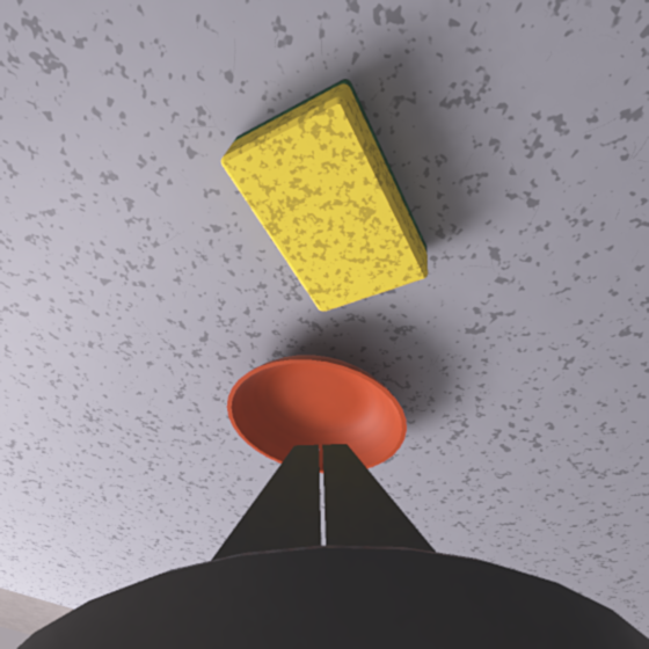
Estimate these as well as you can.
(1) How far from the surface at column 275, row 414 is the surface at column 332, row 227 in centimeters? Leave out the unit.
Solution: 17
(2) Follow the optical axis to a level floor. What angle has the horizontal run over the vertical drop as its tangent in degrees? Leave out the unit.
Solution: 42
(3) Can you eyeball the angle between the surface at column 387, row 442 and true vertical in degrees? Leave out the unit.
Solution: 34
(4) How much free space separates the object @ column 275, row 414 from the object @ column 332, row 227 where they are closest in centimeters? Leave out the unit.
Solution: 3
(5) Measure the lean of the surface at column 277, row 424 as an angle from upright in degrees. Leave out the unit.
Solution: 50
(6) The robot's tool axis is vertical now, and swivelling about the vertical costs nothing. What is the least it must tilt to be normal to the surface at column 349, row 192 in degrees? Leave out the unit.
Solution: 0
